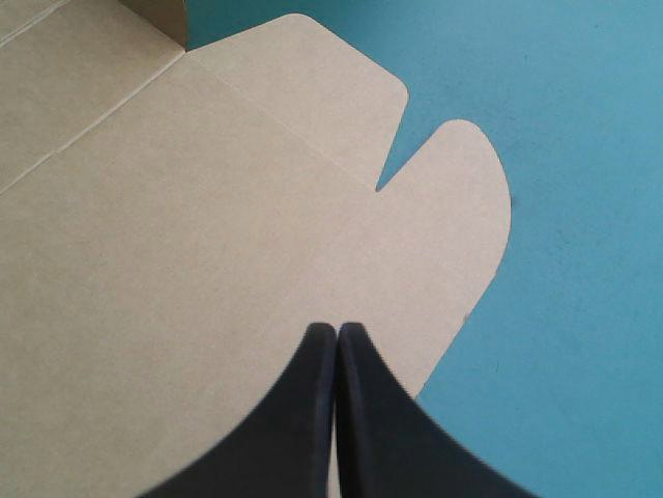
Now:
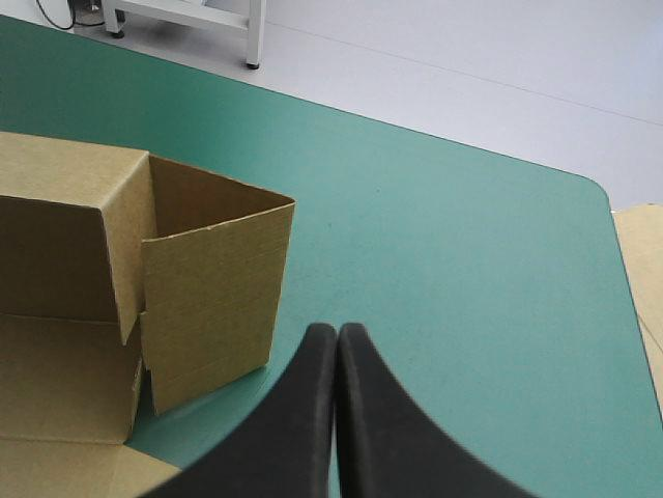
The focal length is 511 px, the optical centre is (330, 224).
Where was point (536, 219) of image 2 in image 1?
out of view
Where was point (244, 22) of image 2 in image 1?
out of view
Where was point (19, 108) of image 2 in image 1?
out of view
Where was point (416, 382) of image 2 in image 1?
[600, 269]
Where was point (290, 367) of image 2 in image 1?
on the gripper
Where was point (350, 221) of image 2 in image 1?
[553, 58]
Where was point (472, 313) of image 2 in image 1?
out of view
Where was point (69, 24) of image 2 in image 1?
out of view
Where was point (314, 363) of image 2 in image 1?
on the gripper
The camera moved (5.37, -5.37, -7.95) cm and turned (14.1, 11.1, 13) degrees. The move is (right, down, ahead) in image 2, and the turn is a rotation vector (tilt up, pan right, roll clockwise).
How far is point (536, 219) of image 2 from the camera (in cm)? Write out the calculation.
In image 1: out of view, so can't triangulate
Depth by eye ≈ 63.9 cm
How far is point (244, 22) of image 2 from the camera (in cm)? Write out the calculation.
In image 1: out of view, so can't triangulate
Depth by eye ≈ 182.3 cm
